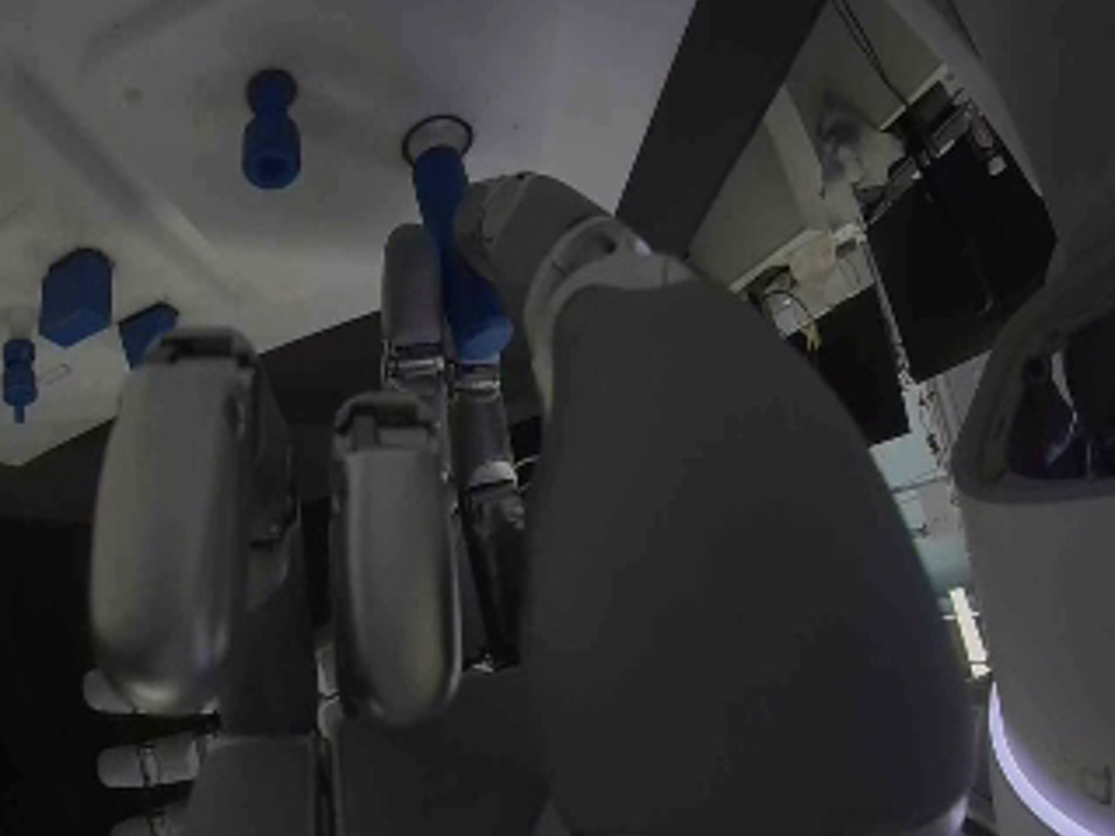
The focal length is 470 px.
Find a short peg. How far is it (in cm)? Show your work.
Position in the image: (270, 131)
Edge pixels: (272, 68), (272, 190)
Apparent size = 190 − 68 = 122 px
Real size ≈ 2.4 cm
Depth = focal length × real size ÷ apparent size = 470 × 2.4 ÷ 122 = 9.2 cm
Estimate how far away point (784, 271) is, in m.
1.294
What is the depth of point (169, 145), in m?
0.086
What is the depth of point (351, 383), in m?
0.291
